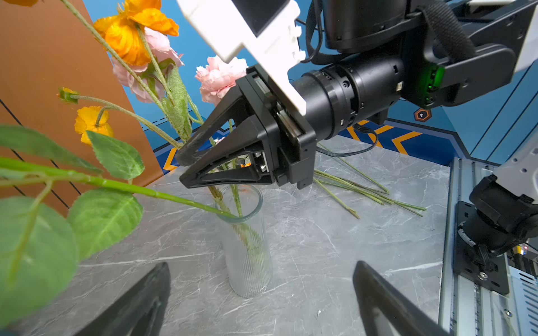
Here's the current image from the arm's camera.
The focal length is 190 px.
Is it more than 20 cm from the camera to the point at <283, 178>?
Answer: No.
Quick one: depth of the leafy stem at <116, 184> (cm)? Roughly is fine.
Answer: 13 cm.
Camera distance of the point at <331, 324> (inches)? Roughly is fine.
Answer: 12 in.
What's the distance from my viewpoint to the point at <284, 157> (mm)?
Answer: 144 mm.
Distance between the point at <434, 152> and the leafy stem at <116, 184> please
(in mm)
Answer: 847 mm.
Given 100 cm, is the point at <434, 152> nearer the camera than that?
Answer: Yes.
